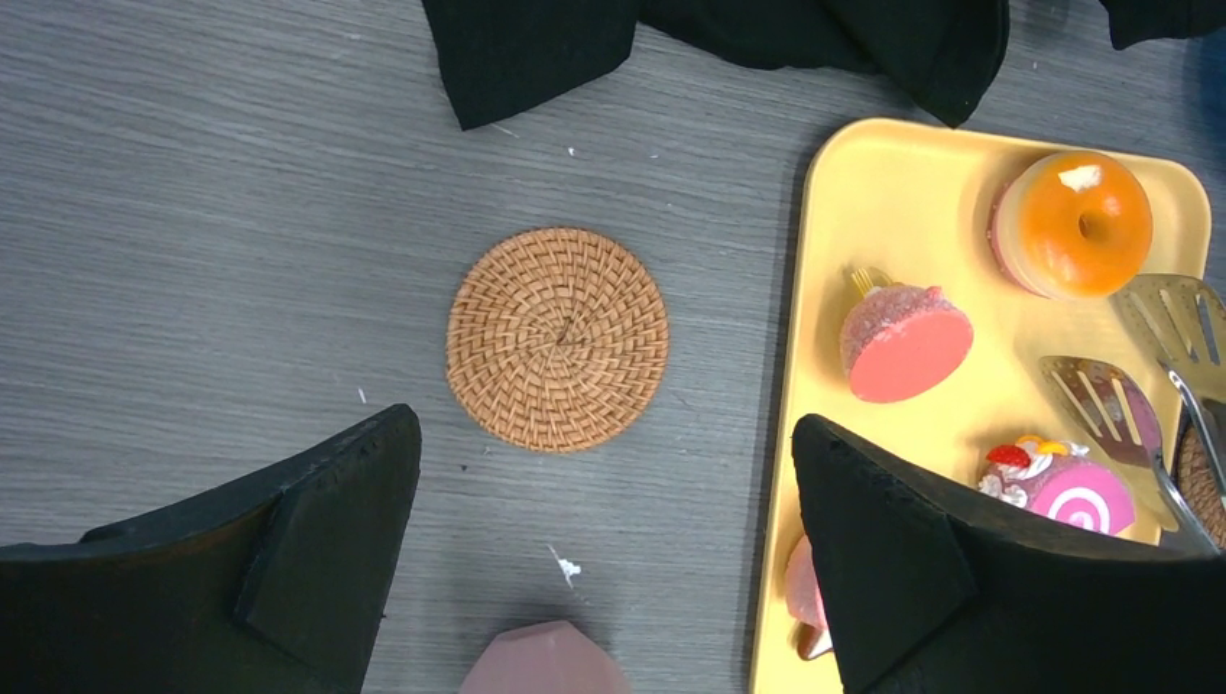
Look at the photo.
[INFO] the coaster seen at (560, 321) width, estimated (mm): 96
[INFO] Euclidean the coaster seen at (560, 321)–the orange donut seen at (1070, 234) (mm): 231
